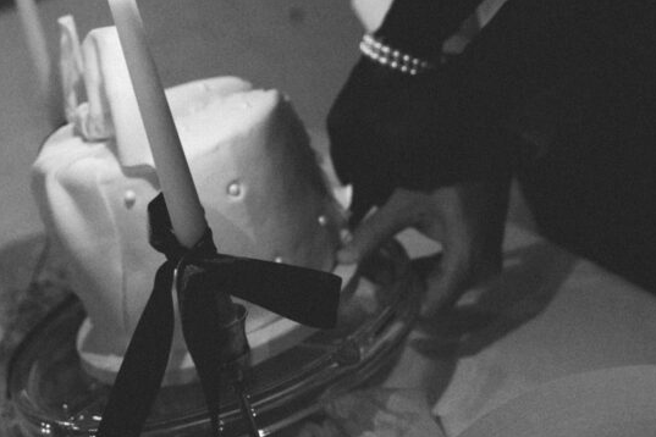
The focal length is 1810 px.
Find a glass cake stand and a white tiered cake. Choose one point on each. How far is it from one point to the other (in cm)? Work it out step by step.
Glass cake stand: pixel (183, 407), depth ~ 123.9 cm
White tiered cake: pixel (227, 181), depth ~ 122.2 cm
Difference across the image ~ 15.9 cm
Depth difference = 123.9 - 122.2 = 1.7 cm
Distance = sqrt(difference across the image**2 + depth difference**2) = sqrt(15.9**2 + 1.7**2) = 16.0 cm
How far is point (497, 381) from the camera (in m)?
1.240
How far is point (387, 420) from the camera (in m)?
1.214
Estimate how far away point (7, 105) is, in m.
2.054
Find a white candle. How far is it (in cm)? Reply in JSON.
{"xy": [150, 87], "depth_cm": 102.0}
